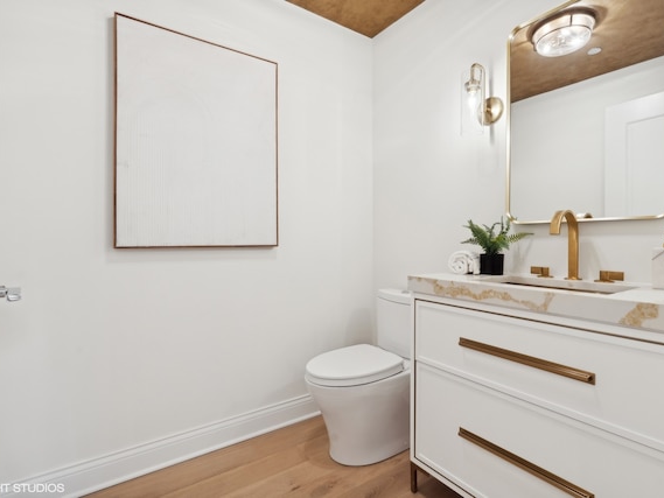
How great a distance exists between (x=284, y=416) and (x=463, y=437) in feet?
3.79

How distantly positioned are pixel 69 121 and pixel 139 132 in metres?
0.26

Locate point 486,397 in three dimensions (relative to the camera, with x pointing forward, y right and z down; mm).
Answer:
(1273, 530, 509)

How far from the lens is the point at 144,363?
177 centimetres

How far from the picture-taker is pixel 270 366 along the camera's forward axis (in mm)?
2143

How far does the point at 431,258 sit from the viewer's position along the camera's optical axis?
212 centimetres

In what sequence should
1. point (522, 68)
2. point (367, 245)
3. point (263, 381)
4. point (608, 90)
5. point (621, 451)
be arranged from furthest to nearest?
point (367, 245), point (263, 381), point (522, 68), point (608, 90), point (621, 451)

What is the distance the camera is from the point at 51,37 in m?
1.55

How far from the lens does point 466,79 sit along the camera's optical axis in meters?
1.92

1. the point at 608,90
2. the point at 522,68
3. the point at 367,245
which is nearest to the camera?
the point at 608,90

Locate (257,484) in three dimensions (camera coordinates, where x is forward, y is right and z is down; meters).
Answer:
(1.66, -0.33, 1.04)

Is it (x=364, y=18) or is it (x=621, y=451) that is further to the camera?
(x=364, y=18)

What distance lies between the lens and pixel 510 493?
1199 millimetres

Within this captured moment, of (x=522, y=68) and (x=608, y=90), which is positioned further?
(x=522, y=68)

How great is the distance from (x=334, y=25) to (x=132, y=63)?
4.16ft

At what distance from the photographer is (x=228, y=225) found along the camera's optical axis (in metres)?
1.96

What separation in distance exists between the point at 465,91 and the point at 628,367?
4.95 ft

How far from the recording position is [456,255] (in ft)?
5.72

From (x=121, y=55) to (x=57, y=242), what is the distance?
0.85 meters

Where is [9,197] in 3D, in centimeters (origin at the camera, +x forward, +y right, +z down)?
(148, -124, -20)

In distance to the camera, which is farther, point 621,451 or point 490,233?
point 490,233

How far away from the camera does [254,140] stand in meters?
2.03

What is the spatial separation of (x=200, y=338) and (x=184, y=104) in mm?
1154
